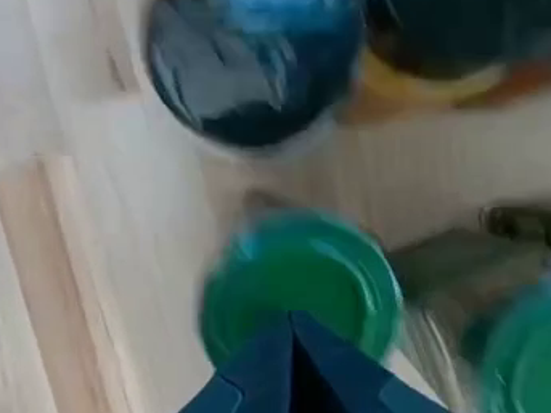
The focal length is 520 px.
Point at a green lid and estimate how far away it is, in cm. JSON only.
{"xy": [302, 264], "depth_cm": 11.2}
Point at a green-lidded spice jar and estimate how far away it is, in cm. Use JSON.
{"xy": [542, 349], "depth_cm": 11.2}
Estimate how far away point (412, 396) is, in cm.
6.8
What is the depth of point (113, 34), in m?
0.25
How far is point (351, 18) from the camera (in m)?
0.10
